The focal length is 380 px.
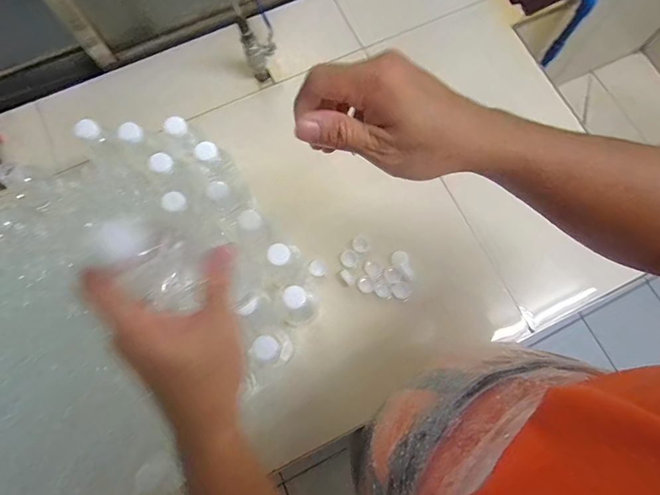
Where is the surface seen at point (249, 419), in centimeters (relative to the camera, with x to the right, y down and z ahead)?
(-12.1, 25.7, 56.4)

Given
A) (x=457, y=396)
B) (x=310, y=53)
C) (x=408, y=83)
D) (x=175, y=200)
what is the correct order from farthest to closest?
(x=310, y=53)
(x=175, y=200)
(x=457, y=396)
(x=408, y=83)

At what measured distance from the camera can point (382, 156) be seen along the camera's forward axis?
9.86 inches

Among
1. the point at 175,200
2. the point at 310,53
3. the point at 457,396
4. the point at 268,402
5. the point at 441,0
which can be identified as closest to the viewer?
the point at 457,396

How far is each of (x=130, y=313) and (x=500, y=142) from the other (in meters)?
0.265

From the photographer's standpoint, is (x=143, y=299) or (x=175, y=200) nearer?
(x=143, y=299)

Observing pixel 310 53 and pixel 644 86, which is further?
pixel 644 86

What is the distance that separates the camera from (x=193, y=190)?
0.530 m

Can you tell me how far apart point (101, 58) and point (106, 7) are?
94mm

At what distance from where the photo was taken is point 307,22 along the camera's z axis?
39.02 inches

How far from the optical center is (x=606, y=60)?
1328 millimetres

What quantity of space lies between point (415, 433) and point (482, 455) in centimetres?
6.9

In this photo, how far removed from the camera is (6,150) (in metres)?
0.660

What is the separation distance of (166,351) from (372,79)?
21.4cm

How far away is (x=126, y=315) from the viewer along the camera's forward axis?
23.3cm

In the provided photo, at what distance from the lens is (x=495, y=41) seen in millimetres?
783

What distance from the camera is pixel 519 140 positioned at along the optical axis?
0.852ft

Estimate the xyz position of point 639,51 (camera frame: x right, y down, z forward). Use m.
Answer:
(1.043, -0.660, 1.255)

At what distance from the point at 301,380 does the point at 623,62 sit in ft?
5.049

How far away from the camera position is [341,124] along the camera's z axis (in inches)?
9.68

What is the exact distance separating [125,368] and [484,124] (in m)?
0.285

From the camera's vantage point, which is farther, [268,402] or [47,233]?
[268,402]

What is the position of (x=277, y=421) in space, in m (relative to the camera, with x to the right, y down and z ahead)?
(-0.082, 0.274, 0.591)
